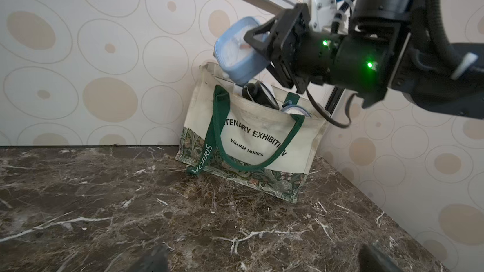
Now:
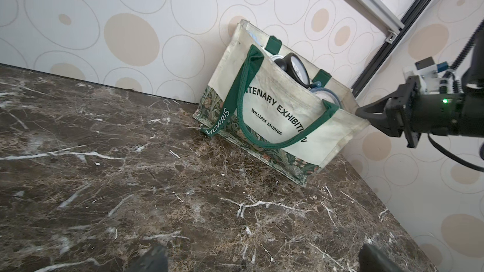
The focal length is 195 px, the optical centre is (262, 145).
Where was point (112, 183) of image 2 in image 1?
[100, 245]
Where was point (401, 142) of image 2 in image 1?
[384, 144]
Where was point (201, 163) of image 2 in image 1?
[189, 205]
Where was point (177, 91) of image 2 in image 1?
[160, 136]
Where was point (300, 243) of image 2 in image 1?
[298, 268]
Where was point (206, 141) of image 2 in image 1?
[193, 181]
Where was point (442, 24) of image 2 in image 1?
hidden
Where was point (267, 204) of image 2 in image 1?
[260, 234]
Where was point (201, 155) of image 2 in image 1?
[189, 197]
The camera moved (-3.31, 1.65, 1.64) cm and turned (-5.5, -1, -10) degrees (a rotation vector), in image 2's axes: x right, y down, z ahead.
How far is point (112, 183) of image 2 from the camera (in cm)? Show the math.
Match in image 1: (100, 245)
Lens distortion: small, but non-square pixels can throw off triangulation
Depth ≈ 29.5 cm
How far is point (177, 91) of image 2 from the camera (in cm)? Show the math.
Match in image 1: (160, 136)
Lens distortion: small
Without the rotation = (160, 136) rotated by (5.5, 1, 10) degrees = (168, 100)
Disparity in x = 168 - 177 = -9 px, too small to triangulate
Depth ≈ 55.1 cm
